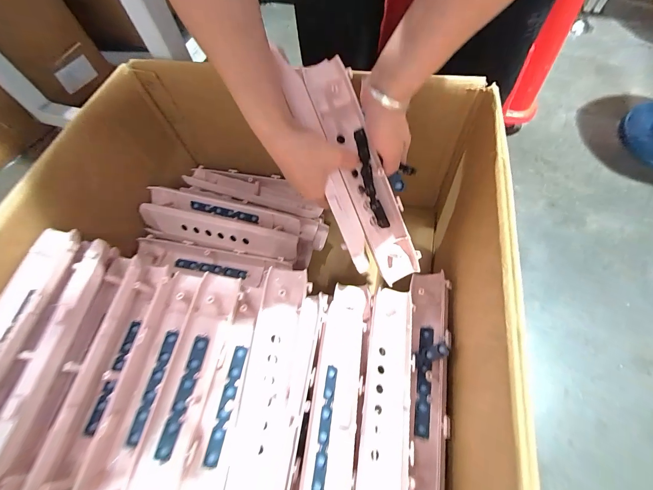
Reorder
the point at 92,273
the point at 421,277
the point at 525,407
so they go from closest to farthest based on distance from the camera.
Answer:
the point at 525,407 → the point at 92,273 → the point at 421,277

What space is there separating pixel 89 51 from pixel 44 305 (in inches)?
33.77

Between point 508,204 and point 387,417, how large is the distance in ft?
0.880

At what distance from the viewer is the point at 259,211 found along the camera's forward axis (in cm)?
51.3

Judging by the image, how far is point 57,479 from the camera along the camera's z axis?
0.309m

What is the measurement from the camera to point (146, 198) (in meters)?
0.528

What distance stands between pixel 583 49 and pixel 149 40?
113.1 cm

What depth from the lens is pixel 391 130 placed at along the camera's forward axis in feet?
1.040

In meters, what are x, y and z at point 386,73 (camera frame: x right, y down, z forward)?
(0.058, -0.167, 0.293)

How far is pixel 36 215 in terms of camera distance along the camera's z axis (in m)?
0.362

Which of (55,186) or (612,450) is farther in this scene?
(612,450)

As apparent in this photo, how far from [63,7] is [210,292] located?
3.085ft

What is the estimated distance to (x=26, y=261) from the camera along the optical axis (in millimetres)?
357

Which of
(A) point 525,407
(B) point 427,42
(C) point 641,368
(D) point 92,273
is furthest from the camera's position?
(C) point 641,368

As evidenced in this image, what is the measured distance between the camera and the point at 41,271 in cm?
36.9

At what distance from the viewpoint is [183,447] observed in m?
0.324

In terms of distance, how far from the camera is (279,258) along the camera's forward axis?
0.480 m

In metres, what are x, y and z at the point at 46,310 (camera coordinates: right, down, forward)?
(-0.310, 0.073, 0.333)

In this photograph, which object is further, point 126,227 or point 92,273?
point 126,227

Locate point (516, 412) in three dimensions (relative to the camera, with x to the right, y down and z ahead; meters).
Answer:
(0.143, 0.126, 0.226)

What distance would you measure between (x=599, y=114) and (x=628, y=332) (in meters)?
0.542

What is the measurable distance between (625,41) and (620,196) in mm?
590

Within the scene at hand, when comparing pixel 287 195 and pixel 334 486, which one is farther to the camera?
pixel 287 195
